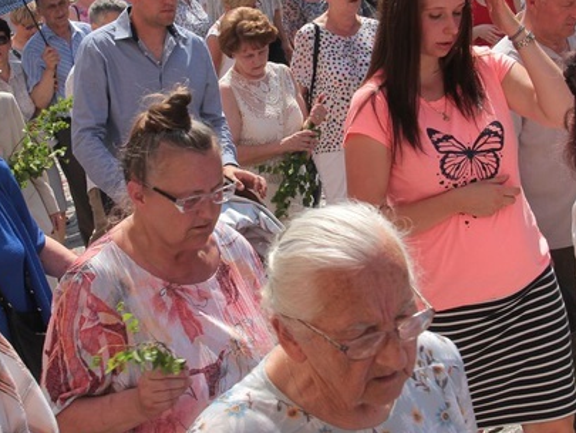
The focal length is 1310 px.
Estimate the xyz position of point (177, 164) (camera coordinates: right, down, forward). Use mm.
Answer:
(-311, -146, 3655)

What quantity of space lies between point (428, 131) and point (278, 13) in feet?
21.2

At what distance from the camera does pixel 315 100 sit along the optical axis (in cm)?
715

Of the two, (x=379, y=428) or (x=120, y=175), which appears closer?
(x=379, y=428)

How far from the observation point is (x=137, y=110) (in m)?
6.06

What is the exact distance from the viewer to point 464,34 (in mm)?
4678

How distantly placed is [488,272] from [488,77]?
74 centimetres

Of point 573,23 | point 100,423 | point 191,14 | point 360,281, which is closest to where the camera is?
point 360,281

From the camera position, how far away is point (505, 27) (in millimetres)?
4943

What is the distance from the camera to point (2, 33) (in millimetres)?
9294

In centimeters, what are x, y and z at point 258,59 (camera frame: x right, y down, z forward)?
(-16, -86, 711)

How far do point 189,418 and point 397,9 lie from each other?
1833 millimetres

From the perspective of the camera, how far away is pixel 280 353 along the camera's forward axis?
2.92 m

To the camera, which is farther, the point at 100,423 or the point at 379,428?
the point at 100,423

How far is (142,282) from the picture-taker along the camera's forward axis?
360 cm

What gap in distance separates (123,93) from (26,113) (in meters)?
3.26

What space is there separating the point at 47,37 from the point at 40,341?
5.12 metres

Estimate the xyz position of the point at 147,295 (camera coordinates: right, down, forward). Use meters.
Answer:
(-0.39, 0.22, 3.59)

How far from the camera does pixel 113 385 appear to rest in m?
3.51

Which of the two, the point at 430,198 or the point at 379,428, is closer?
the point at 379,428

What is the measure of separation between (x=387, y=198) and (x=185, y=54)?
1.80 meters

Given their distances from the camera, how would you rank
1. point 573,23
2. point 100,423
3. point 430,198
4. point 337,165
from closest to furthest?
point 100,423
point 430,198
point 573,23
point 337,165

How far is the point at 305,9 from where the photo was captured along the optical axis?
9.69 metres
